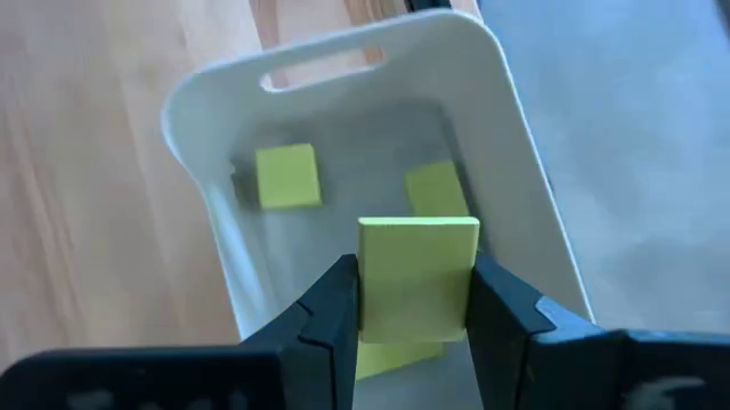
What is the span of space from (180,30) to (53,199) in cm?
12.5

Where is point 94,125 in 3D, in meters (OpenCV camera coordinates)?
(-0.165, -0.048, 0.217)

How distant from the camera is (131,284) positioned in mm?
209

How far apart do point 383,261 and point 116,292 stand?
0.193 m

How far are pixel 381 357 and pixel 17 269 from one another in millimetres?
209

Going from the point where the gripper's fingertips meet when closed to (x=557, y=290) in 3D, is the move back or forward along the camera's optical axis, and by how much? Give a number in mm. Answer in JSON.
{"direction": "forward", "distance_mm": 52}

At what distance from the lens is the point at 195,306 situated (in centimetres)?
21.0

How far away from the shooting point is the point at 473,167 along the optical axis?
21.2 centimetres

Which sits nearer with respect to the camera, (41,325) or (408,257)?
(408,257)

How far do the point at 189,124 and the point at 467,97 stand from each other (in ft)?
0.438

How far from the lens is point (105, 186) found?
21.4 centimetres

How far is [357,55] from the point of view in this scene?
229 mm

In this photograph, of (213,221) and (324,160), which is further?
(324,160)

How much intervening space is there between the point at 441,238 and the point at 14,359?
252 mm

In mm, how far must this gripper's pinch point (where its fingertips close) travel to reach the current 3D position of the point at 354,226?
112

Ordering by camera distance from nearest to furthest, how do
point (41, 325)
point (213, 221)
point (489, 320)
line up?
point (489, 320), point (213, 221), point (41, 325)

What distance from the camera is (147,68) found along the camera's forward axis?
22.2 cm

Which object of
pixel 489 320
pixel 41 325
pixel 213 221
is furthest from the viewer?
pixel 41 325

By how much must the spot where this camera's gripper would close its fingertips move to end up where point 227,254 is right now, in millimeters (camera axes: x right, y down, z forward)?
(-74, 3, 53)

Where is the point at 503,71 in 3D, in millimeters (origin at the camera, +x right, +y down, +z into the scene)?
(54, -56, 153)

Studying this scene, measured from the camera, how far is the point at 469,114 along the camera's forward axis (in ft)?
0.657

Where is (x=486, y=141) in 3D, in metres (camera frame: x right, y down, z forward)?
(0.059, -0.033, 0.191)

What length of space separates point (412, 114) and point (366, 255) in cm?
15.3

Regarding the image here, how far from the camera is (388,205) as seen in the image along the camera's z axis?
0.723ft

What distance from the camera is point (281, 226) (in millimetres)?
218

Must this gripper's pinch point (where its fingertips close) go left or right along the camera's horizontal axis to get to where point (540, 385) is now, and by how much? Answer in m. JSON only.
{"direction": "right", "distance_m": 0.017}

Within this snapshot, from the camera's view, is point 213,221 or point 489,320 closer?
point 489,320
